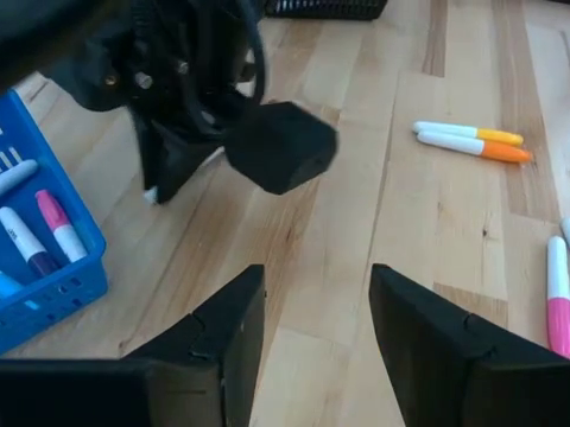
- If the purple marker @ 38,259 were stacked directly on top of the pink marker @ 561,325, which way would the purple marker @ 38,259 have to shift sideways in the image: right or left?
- Right.
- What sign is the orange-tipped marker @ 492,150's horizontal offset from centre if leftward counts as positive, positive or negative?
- Negative.
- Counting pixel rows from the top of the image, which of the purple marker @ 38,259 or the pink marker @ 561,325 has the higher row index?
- The pink marker.
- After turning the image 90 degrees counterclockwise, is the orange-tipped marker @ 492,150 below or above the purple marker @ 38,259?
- Above.
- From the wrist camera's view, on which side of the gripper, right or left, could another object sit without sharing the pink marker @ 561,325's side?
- Left.
